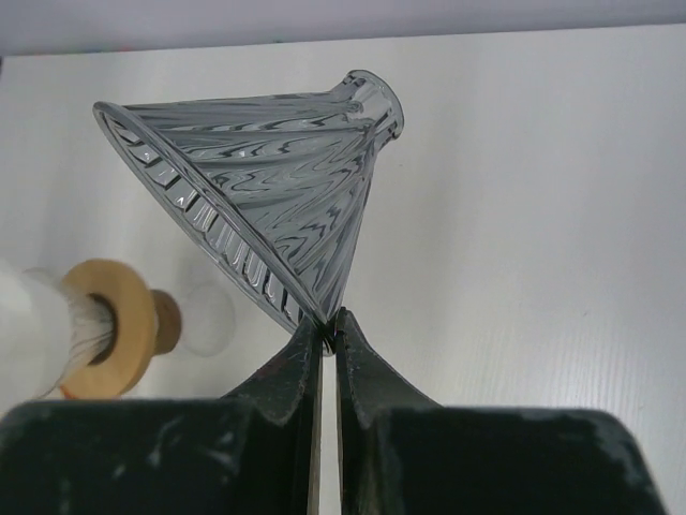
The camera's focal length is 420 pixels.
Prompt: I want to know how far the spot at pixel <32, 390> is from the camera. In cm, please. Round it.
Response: 28

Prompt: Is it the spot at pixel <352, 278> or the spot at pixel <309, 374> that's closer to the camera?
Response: spot at pixel <309, 374>

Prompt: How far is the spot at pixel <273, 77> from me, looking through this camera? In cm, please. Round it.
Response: 48

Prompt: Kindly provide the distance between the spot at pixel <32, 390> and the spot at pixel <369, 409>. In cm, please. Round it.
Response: 30

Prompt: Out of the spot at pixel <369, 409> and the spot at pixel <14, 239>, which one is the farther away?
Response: spot at pixel <14, 239>

